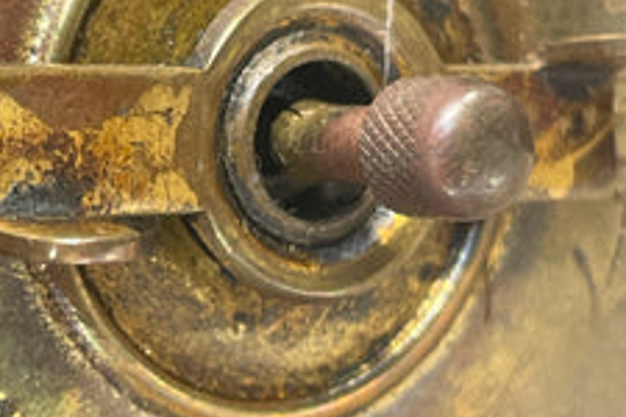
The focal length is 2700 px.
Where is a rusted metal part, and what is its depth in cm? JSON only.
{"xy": [382, 145], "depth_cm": 11.5}
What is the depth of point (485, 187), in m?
0.11
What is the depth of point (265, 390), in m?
0.13
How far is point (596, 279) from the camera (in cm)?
13.6
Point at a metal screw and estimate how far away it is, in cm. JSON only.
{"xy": [415, 145], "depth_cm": 11.3}
